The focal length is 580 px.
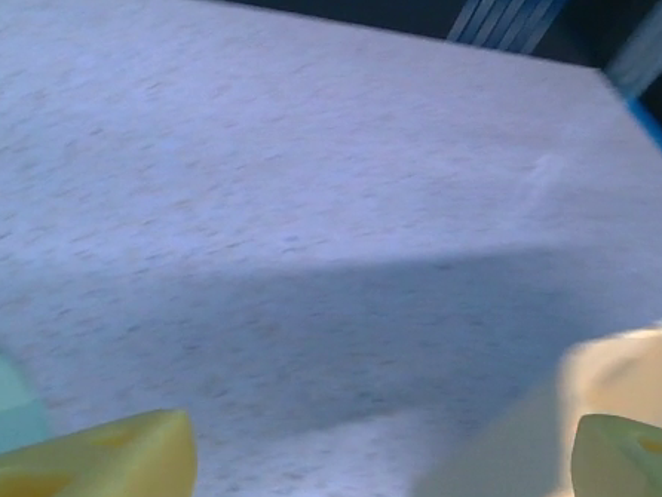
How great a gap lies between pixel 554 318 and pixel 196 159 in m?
0.267

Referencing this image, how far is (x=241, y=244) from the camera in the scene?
34.4 cm

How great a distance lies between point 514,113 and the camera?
22.22 inches

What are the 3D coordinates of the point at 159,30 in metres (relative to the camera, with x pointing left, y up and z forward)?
(0.129, 0.165, 0.441)

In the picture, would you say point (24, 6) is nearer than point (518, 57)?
Yes

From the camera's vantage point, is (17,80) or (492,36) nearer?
(17,80)

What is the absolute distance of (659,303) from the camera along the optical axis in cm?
45.6

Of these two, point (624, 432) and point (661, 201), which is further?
point (661, 201)

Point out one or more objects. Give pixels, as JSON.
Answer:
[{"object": "blurred box", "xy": [613, 411]}]

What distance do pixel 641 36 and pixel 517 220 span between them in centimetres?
40.5

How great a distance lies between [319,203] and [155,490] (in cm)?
31.1

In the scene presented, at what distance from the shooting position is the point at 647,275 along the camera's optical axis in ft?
1.555

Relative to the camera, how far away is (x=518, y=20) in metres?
0.611

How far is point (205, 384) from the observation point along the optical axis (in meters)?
0.285

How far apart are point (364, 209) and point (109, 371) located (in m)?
0.196

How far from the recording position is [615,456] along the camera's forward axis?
76 millimetres

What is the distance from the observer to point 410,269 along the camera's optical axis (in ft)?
1.247

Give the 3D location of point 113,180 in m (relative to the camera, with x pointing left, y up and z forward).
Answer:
(0.124, 0.039, 0.340)
